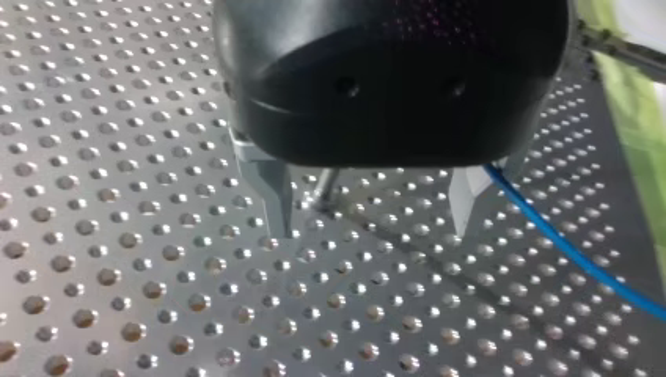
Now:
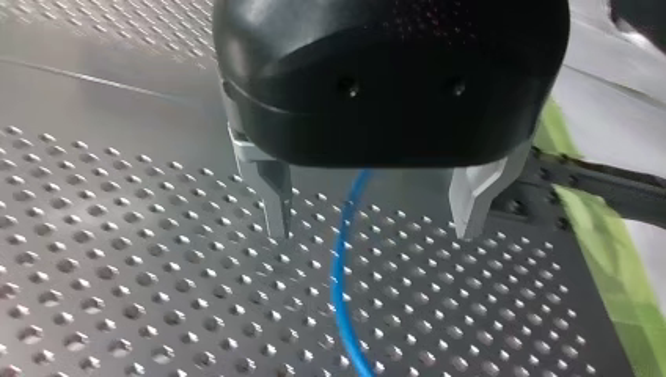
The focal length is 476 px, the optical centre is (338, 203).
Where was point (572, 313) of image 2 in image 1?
[584, 130]
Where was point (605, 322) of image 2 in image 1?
[612, 141]
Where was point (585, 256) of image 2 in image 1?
[605, 99]
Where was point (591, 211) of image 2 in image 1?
[619, 71]
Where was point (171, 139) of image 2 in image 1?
out of view
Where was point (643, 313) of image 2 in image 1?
[649, 144]
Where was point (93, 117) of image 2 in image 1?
out of view
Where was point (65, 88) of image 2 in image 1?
out of view
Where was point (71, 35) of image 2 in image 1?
out of view
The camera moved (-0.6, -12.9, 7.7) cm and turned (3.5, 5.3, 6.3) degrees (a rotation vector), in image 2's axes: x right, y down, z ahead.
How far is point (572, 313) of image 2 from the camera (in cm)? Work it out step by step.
In image 1: (584, 130)
Lens distortion: small
Without the rotation = (584, 130) rotated by (-3.5, -5.3, -6.3) degrees = (522, 139)
Parallax in y = 139 - 313 = -174 px
Pixels from centre = 139 - 203 = -64 px
Depth = (focal length · move down - pixels from centre · move ahead) / parallax = (476 · (-12.9) - (-64) · 7.7) / (-174) = (-6140.4 - (-492.8)) / (-174) = -5647.6 / (-174) = 32.5 cm
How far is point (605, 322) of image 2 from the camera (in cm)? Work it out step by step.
In image 1: (612, 141)
Lens distortion: small
Without the rotation = (612, 141) rotated by (-3.5, -5.3, -6.3) degrees = (548, 147)
Parallax in y = 147 - 322 = -175 px
Pixels from centre = 147 - 203 = -56 px
Depth = (focal length · move down - pixels from centre · move ahead) / parallax = (476 · (-12.9) - (-56) · 7.7) / (-175) = (-6140.4 - (-431.2)) / (-175) = -5709.2 / (-175) = 32.6 cm
